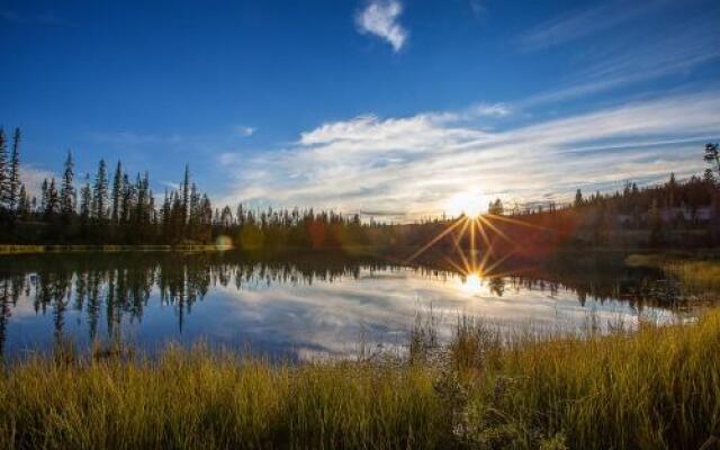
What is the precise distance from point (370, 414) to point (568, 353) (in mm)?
4402

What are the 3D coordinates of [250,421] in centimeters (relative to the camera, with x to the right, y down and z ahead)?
(-126, 226, 547)

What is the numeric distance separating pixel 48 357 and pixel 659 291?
95.4 ft

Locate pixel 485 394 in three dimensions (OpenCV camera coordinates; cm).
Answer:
(152, 206, 577)

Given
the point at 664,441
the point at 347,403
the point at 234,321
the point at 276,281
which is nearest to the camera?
the point at 664,441

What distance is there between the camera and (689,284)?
3069 centimetres

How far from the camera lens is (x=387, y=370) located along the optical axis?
24.2 ft

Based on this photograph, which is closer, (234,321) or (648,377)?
(648,377)

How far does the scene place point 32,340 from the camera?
46.6 ft

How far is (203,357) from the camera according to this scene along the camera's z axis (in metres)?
8.50

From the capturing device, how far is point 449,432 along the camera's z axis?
4996 mm

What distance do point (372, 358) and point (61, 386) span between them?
20.7 ft

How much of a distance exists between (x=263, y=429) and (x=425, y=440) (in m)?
1.81

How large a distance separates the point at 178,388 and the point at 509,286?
30.2 meters

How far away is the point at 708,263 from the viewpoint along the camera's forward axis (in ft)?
139

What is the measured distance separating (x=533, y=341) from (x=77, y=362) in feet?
29.4

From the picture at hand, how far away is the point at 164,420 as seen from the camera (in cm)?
538

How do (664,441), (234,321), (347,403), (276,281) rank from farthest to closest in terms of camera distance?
1. (276,281)
2. (234,321)
3. (347,403)
4. (664,441)

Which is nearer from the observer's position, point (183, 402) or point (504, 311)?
point (183, 402)

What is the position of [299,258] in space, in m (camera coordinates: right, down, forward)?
(-9.42, 5.20, 74.38)

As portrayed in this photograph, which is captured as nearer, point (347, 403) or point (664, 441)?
point (664, 441)

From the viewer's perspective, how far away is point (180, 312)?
20.8 meters

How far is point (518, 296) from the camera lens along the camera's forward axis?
27.3 m
